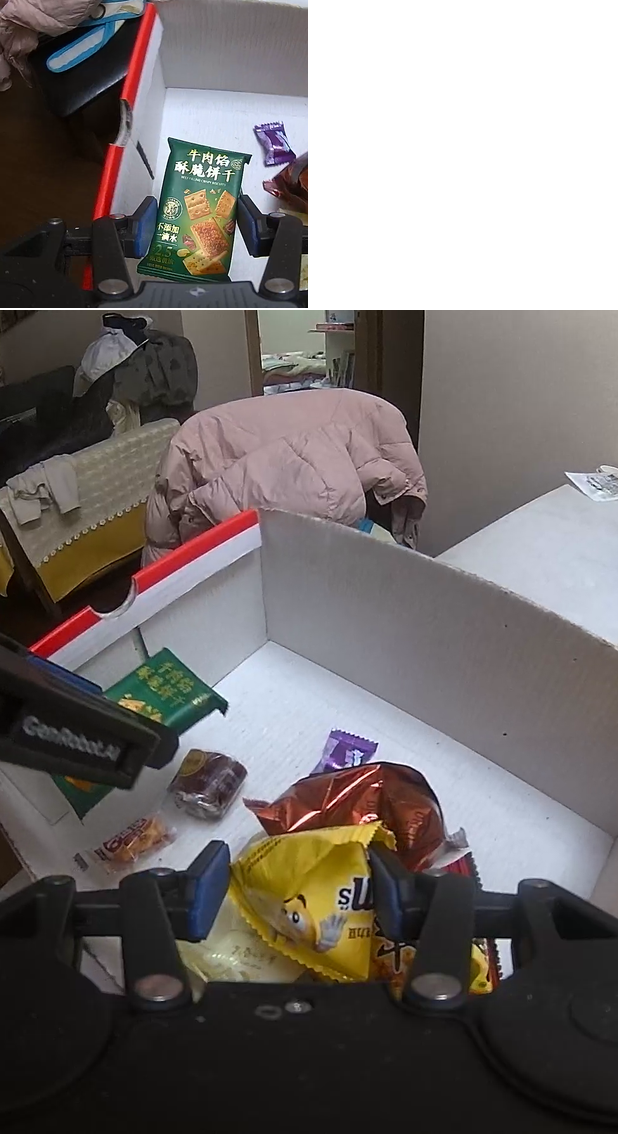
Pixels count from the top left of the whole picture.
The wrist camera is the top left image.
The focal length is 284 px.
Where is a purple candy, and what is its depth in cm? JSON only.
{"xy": [274, 142], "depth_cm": 24.6}
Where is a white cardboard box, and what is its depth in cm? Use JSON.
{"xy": [275, 49], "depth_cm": 23.0}
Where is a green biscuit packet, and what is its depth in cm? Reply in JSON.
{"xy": [202, 205], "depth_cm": 15.0}
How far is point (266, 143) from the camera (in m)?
0.249
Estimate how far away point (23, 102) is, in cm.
113.8
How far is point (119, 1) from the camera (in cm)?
77.8
